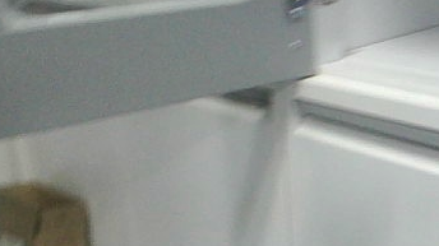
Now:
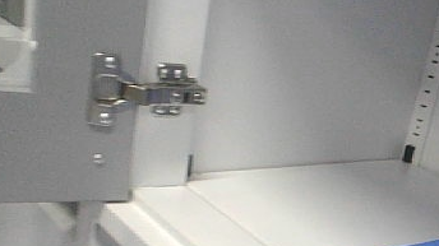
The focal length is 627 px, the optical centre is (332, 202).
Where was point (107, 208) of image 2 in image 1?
[303, 83]
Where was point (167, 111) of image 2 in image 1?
[330, 0]
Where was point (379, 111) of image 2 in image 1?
out of view
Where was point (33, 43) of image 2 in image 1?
out of view
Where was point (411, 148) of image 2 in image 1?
out of view
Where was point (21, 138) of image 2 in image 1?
[251, 37]
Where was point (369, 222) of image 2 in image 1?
out of view
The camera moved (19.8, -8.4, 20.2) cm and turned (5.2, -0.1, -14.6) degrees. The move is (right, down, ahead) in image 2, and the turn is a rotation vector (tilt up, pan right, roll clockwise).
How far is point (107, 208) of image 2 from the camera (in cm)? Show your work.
Same point in image 1: (303, 83)
Lens distortion: small
Corrected for the turn = (303, 83) rotated by (-5.2, 0.1, 14.6) degrees = (328, 137)
Shift in x = 328 - 107 = 221 px
Pixels from centre = 328 - 332 = -4 px
Depth = (focal length * move right - pixels from centre * move ahead) / shift = (627 * 19.8 - (-4) * 20.2) / 221 = (12414.6 - (-80.8)) / 221 = 12495.4 / 221 = 56.5 cm
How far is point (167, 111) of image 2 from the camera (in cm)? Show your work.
Same point in image 1: (330, 0)
Lens distortion: small
Corrected for the turn = (330, 0) rotated by (-5.2, 0.1, 14.6) degrees = (374, 67)
Shift in x = 374 - 167 = 207 px
Pixels from centre = 374 - 332 = 42 px
Depth = (focal length * move right - pixels from centre * move ahead) / shift = (627 * 19.8 - 42 * 20.2) / 207 = (12414.6 - 848.4) / 207 = 11566.2 / 207 = 55.9 cm
